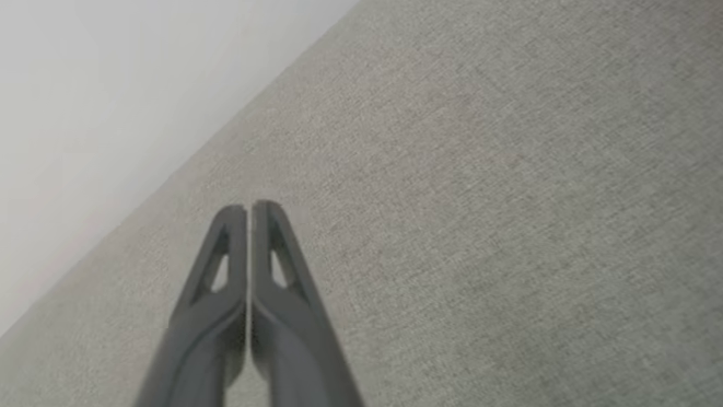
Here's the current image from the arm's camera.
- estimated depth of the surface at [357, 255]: 25.0 cm
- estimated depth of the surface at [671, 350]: 17.1 cm
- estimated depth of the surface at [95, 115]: 47.6 cm
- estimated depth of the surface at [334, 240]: 26.3 cm
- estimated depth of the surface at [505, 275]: 20.6 cm
